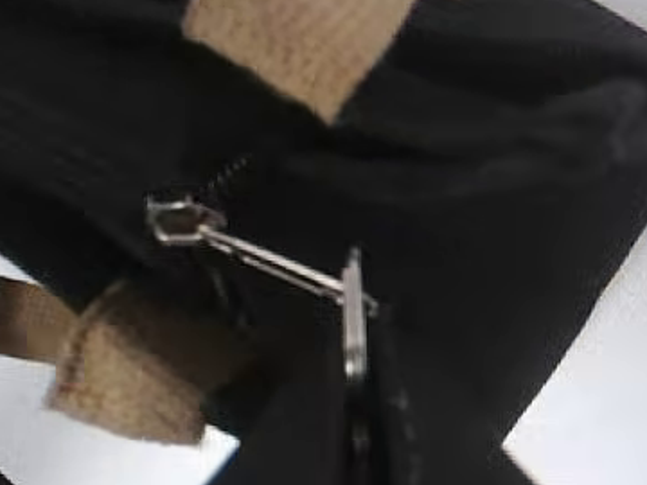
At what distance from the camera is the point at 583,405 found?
293 mm

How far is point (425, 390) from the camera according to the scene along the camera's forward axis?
3.85 inches

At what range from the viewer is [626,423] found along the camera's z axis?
289 mm

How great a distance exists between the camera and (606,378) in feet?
0.95

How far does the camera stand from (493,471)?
0.08m

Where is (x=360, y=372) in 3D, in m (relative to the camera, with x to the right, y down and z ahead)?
(0.004, 0.015, 0.104)

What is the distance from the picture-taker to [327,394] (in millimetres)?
97

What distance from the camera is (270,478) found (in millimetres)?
82

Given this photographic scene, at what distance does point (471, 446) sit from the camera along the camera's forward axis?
0.09 meters

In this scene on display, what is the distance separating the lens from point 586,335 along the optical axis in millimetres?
291
